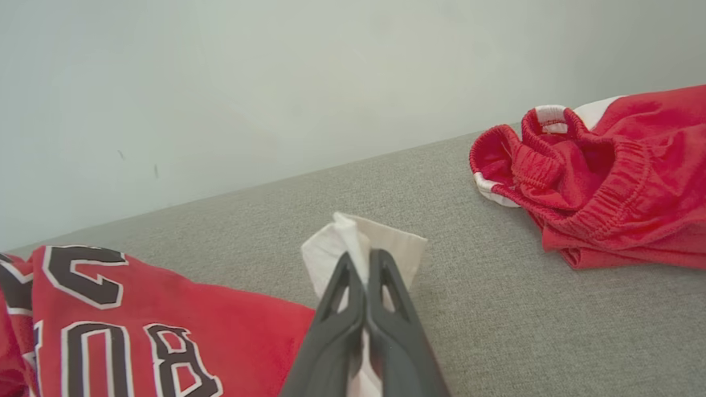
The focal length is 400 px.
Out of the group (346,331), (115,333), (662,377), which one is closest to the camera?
(346,331)

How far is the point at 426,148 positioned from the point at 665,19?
336 millimetres

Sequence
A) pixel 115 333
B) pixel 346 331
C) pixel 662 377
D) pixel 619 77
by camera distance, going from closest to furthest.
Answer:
pixel 346 331, pixel 662 377, pixel 115 333, pixel 619 77

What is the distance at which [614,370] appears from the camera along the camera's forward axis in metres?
0.147

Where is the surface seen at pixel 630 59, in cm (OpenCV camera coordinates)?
(33.1, -16.7, 46.9)

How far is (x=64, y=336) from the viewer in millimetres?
161

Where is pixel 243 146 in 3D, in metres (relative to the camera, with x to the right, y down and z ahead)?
(-0.141, -0.065, 0.537)

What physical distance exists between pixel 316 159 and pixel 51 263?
36.9 cm

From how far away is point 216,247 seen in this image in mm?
320

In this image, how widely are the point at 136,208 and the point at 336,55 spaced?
35.0 centimetres

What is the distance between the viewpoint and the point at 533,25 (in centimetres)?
46.2

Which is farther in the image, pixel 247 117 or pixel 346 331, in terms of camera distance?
pixel 247 117

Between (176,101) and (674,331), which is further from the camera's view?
(176,101)

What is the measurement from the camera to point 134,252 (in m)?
0.357

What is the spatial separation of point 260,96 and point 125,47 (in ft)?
0.517

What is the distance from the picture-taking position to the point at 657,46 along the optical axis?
46.1 centimetres

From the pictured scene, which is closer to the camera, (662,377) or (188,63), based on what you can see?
(662,377)

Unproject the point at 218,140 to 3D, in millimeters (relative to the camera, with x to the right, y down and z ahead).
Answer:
(-172, -73, 535)

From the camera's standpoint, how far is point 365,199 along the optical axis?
32.3 centimetres

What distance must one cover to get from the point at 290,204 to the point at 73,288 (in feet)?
0.613

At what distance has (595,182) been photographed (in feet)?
0.658

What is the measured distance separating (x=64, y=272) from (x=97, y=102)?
0.399 metres

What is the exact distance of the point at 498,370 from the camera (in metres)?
0.160
